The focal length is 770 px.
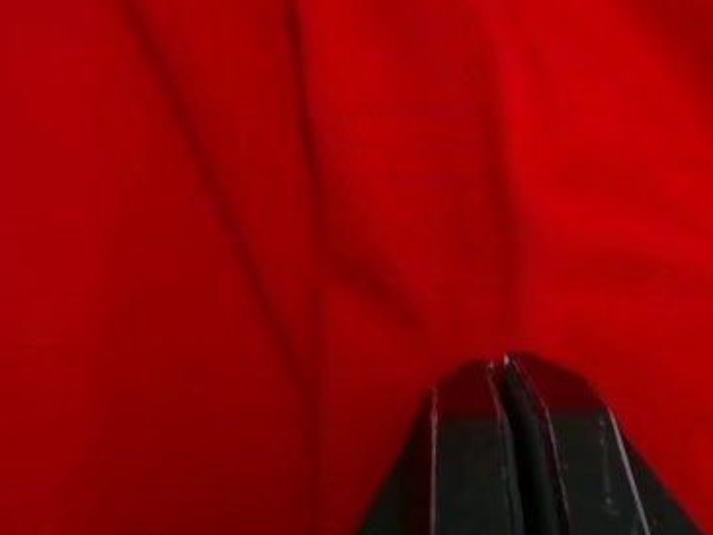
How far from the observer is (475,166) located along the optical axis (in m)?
0.10

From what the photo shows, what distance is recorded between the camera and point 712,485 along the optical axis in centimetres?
9.1

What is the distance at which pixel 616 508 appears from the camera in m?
0.06

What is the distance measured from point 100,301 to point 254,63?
0.04 m

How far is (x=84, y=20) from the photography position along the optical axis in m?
0.12

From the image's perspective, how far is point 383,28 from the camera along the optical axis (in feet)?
0.37

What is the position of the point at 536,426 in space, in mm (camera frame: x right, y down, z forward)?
(17, 15, 69)

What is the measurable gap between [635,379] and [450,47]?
5.3 cm

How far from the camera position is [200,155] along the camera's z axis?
4.48 inches

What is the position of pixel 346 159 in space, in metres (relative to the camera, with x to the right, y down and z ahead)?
(-0.001, -0.015, 0.106)

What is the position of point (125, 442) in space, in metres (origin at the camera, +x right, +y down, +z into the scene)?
(-0.028, 0.022, 0.099)

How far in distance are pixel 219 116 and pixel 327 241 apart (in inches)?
1.01

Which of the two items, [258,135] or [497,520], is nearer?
[497,520]

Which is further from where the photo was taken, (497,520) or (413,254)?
(413,254)

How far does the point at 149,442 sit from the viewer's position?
99 millimetres

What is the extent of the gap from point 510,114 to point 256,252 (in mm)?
40

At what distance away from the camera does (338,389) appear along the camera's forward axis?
0.10 m

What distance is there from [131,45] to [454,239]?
0.06m

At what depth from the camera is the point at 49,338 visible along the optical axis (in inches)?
4.14
